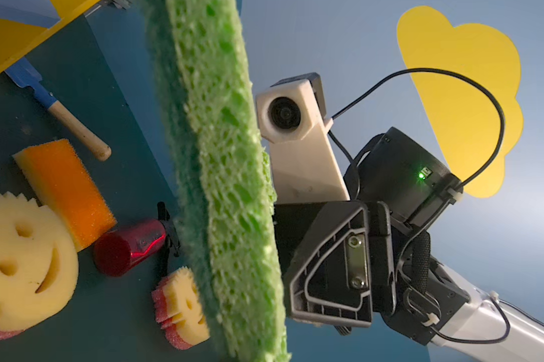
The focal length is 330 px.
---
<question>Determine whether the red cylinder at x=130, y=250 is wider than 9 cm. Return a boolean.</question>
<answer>False</answer>
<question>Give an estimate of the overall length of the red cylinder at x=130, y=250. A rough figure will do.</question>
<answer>About 10 cm</answer>
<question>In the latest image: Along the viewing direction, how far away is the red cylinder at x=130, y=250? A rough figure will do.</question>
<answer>About 38 cm</answer>
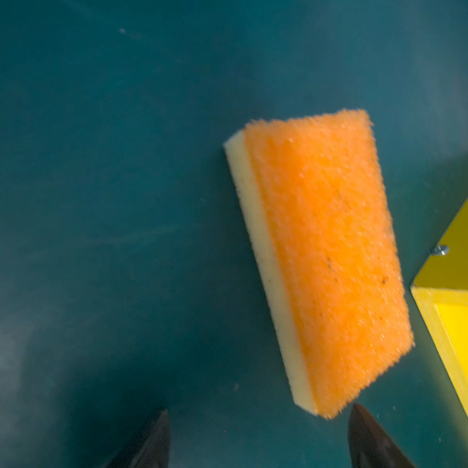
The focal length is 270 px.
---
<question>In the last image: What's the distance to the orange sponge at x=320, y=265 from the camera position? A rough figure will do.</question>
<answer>About 11 cm</answer>
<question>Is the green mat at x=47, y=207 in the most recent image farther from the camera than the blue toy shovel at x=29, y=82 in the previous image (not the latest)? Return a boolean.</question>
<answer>False</answer>
